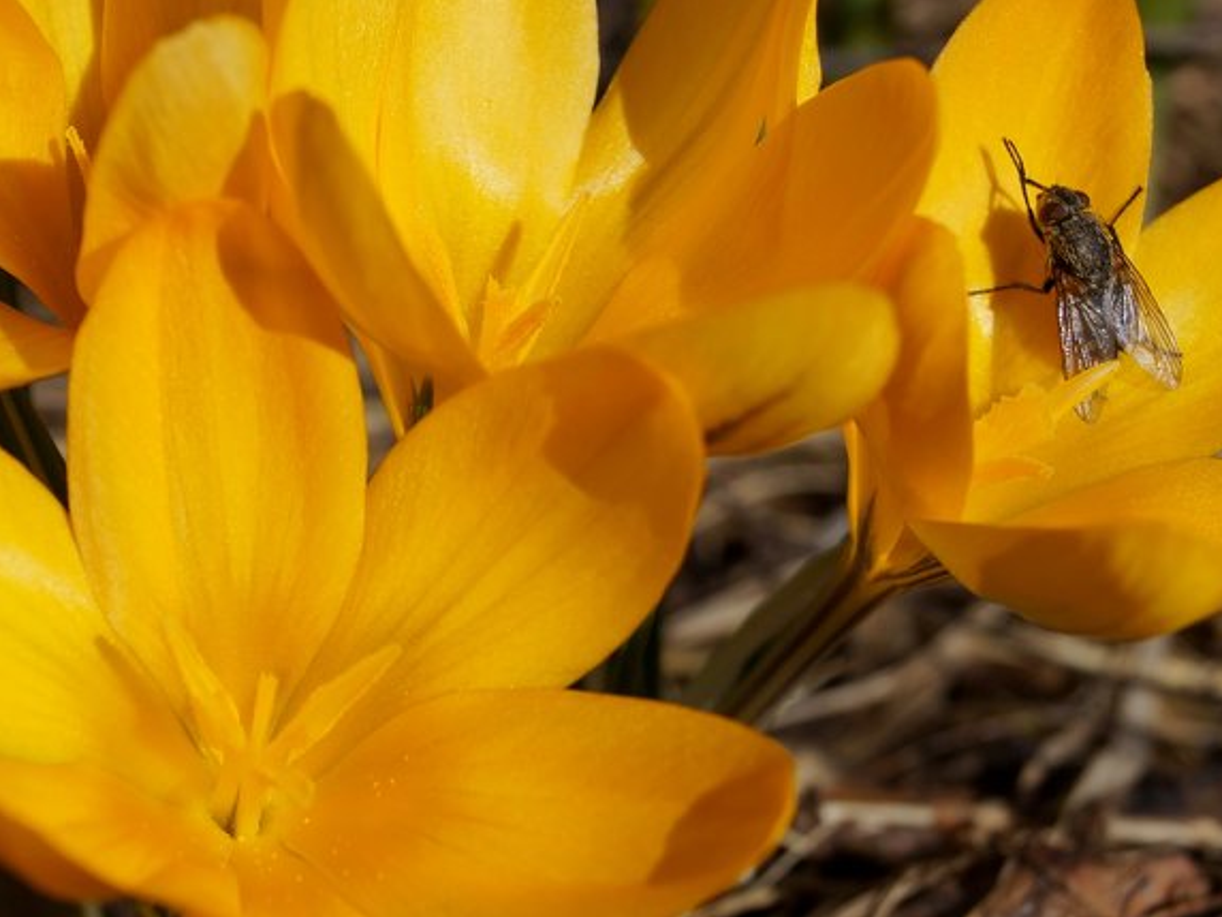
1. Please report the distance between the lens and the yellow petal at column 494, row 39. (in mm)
It's 143 millimetres away.
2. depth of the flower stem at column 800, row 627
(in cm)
Close to 14.4 centimetres.
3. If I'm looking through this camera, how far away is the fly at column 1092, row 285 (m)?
Looks like 0.137 metres.
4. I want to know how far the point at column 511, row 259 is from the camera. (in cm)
The camera is 14.5 centimetres from the point at column 511, row 259.
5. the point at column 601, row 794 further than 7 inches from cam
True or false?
false
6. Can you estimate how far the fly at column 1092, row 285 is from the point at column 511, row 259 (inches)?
Roughly 1.0 inches in a straight line.
